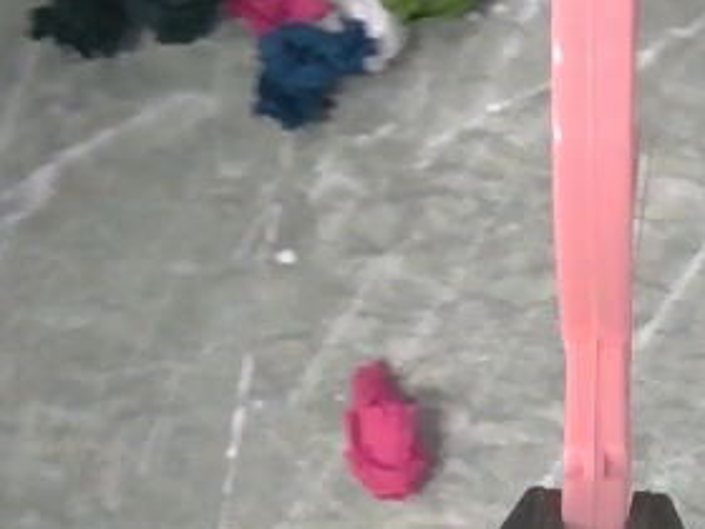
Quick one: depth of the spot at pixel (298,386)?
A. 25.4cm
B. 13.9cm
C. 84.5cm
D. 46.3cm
D
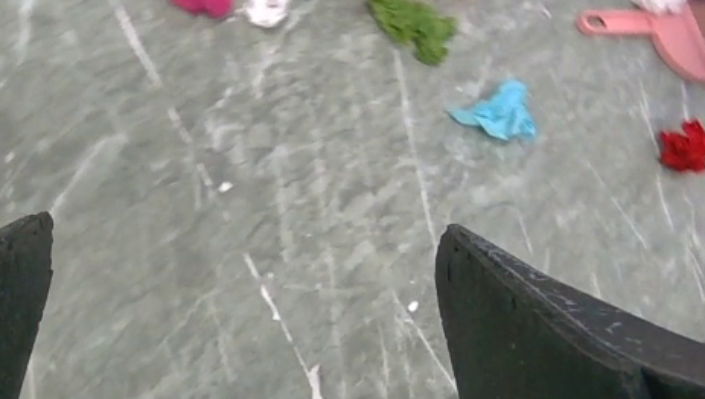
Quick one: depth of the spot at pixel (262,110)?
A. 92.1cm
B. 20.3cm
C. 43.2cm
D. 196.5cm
C
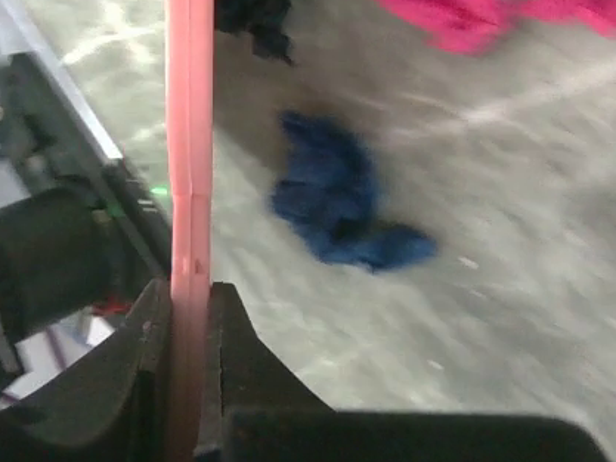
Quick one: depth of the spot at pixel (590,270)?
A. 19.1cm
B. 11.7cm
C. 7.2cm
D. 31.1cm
A
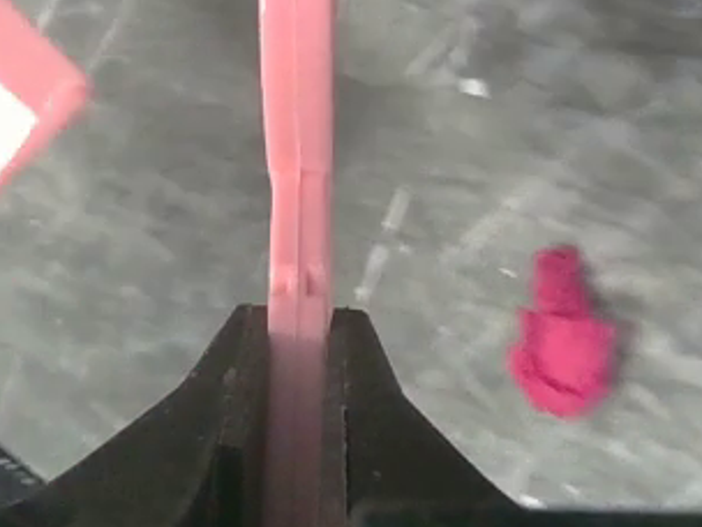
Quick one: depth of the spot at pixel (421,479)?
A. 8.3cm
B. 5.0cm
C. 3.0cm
A
